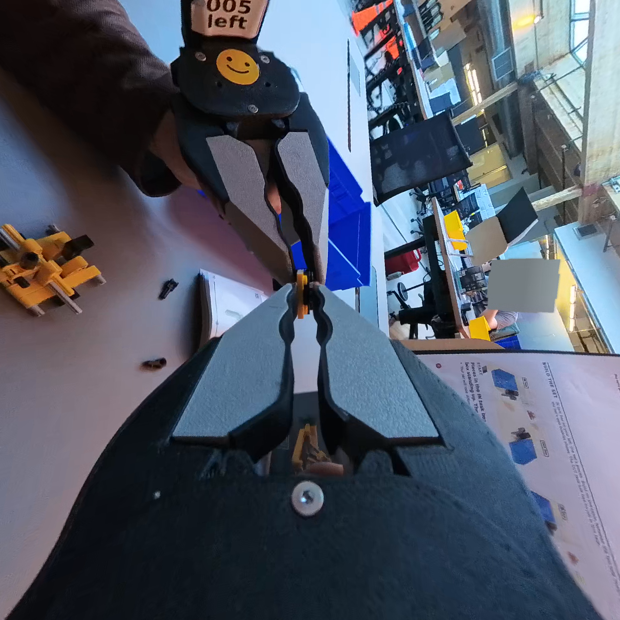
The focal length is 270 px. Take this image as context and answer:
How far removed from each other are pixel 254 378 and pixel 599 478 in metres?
0.429

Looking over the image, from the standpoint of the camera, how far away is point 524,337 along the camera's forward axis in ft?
16.225

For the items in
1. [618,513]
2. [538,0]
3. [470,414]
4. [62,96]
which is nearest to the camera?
[470,414]

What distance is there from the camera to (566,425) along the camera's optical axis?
0.318 metres

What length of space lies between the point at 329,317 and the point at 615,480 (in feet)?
1.370

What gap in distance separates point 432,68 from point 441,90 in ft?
1.624

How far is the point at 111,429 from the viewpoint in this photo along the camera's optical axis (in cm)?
21.2

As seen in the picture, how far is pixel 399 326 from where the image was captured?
109.21 inches

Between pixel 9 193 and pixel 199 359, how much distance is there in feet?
0.805

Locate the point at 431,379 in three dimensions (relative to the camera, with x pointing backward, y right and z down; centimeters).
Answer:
(-8.0, 3.6, 2.1)

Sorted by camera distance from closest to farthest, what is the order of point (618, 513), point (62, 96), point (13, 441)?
point (13, 441), point (62, 96), point (618, 513)

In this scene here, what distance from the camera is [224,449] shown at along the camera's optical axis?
6.2 centimetres

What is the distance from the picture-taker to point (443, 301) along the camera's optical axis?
1.881m

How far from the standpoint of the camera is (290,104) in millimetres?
173

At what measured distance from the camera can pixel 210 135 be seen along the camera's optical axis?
0.511 ft

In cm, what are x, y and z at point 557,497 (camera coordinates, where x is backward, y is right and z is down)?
(-29.0, 26.4, 20.0)

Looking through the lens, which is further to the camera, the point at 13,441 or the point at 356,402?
the point at 13,441

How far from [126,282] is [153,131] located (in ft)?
0.430

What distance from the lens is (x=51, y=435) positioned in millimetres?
186

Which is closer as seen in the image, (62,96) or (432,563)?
(432,563)

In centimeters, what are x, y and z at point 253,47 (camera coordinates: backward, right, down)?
(-17.4, -3.6, -16.8)

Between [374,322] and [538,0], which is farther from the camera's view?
[538,0]

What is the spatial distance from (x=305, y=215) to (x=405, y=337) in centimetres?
285.0
